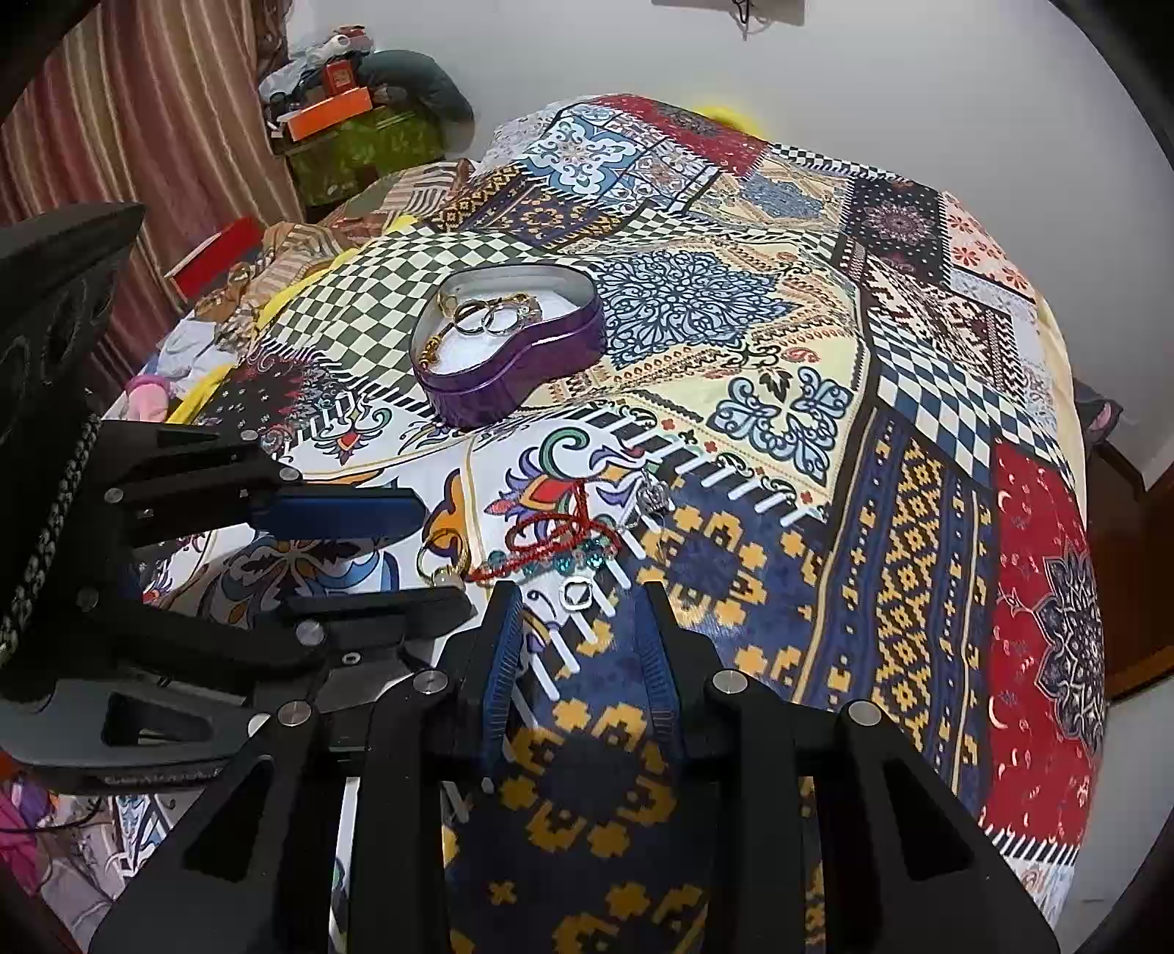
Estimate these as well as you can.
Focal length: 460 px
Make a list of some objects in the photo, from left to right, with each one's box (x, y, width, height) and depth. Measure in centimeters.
- green box: [285, 106, 158, 101]; 111.0 cm
- red beaded bracelet: [466, 478, 155, 105]; 14.2 cm
- silver ring: [484, 296, 58, 40]; 22.2 cm
- silver ring: [635, 476, 39, 44]; 14.7 cm

